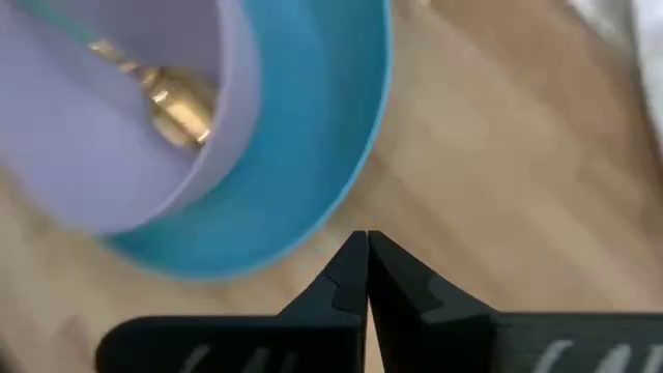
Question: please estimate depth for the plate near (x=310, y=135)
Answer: 202 millimetres

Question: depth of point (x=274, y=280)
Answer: 221 millimetres

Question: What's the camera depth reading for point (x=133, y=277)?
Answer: 257 millimetres

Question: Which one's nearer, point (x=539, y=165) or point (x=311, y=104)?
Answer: point (x=539, y=165)

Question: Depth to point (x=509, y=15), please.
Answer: 175 millimetres

